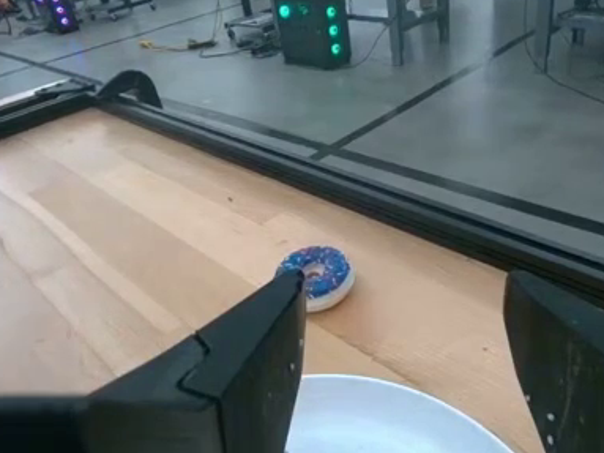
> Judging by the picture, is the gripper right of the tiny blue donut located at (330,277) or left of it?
Right.
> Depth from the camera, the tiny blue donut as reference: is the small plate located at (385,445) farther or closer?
Closer.
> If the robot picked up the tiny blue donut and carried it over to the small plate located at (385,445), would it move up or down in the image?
Down.
